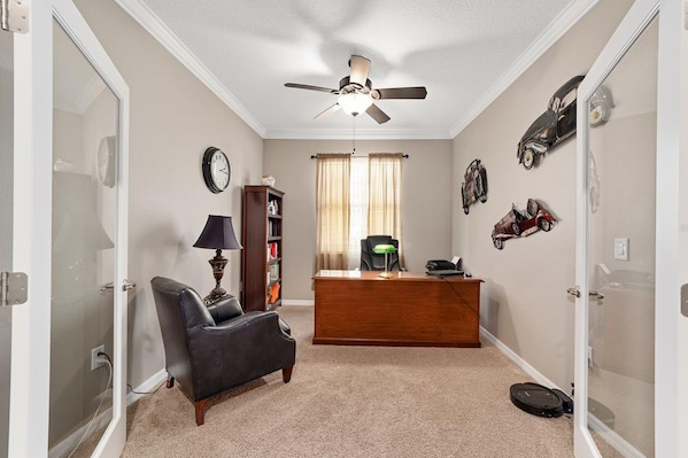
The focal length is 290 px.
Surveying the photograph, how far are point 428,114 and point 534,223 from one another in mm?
2275

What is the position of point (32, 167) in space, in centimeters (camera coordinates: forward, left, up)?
(88, 89, 18)

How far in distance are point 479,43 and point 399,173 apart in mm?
2380

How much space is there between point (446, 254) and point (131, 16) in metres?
4.49

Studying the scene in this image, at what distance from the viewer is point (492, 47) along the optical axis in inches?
98.4

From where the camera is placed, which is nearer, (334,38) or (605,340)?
(605,340)

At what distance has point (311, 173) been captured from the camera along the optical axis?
4.85 metres

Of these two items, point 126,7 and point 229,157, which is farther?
point 229,157

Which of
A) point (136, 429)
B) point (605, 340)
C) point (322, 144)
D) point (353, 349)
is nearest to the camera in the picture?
point (605, 340)

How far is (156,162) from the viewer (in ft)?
7.77

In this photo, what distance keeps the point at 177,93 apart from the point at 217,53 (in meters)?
0.52

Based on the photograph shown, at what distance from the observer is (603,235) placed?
1348 millimetres

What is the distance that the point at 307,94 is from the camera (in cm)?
348

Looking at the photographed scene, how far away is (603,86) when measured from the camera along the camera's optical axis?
133 centimetres

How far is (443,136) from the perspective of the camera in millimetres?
4652

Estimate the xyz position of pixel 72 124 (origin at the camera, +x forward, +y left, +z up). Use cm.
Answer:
(127, 113, 44)

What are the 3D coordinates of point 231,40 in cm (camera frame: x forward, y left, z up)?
(252, 95, 160)

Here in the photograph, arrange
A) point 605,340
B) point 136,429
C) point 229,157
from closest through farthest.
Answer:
point 605,340 < point 136,429 < point 229,157

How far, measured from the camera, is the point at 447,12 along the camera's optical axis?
2.08 meters

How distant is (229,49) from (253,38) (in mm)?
320

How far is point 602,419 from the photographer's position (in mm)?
1313

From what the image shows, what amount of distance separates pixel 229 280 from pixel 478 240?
10.3 ft

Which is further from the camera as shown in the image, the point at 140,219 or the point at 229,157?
the point at 229,157
